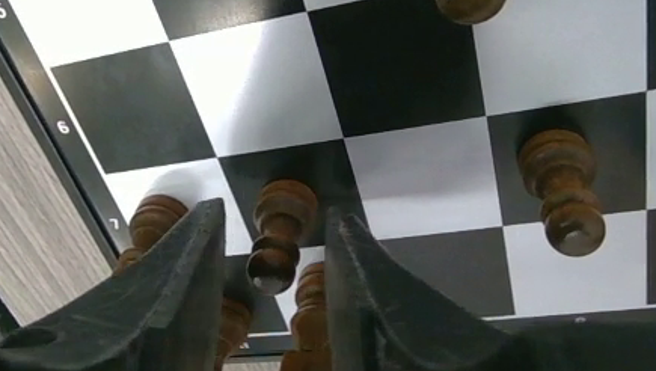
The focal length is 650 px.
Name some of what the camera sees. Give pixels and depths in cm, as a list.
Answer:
- upright dark brown pawn (282, 231): 15.1 cm
- board (245, 68): 14.1 cm

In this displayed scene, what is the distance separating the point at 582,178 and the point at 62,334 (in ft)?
0.344

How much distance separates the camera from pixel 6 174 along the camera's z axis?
0.191 m

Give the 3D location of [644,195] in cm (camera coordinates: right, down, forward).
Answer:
(7.1, 0.2, 15.1)

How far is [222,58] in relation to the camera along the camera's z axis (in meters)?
0.140

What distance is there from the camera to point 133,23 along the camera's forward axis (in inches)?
5.41

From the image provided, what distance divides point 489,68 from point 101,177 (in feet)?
0.325

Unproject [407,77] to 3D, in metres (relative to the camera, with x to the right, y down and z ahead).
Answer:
(0.017, -0.023, 0.139)

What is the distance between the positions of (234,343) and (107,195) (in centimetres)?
5.4

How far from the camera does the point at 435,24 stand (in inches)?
5.14

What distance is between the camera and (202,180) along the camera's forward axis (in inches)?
6.38

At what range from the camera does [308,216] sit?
0.156m

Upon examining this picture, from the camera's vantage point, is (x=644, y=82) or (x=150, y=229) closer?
(x=644, y=82)

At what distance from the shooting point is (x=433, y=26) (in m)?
0.131

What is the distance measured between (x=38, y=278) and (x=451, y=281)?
0.138 metres

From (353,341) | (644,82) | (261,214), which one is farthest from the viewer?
(261,214)

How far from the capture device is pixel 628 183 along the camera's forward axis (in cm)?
14.9

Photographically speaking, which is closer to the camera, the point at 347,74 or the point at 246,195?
the point at 347,74
